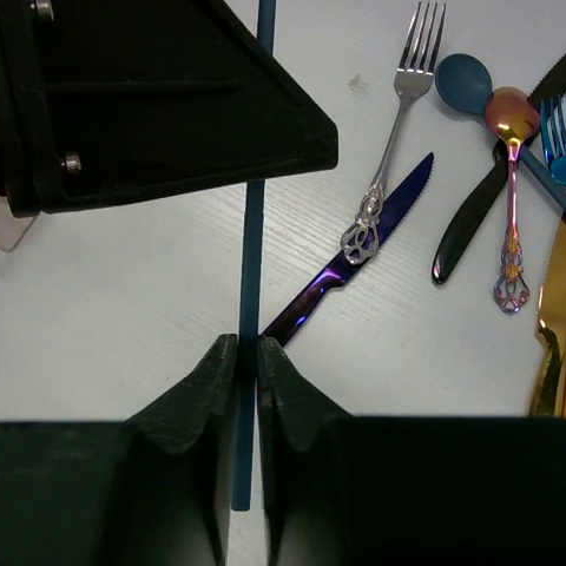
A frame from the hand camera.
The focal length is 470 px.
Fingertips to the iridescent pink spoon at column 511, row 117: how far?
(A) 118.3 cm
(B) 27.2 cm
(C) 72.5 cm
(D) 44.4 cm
(B)

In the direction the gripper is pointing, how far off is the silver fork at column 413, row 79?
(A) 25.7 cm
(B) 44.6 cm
(A)

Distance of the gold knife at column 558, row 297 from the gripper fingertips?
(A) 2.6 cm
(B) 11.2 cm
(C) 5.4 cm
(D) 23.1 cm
(D)

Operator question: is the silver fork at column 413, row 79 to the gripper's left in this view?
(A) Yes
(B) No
(B)

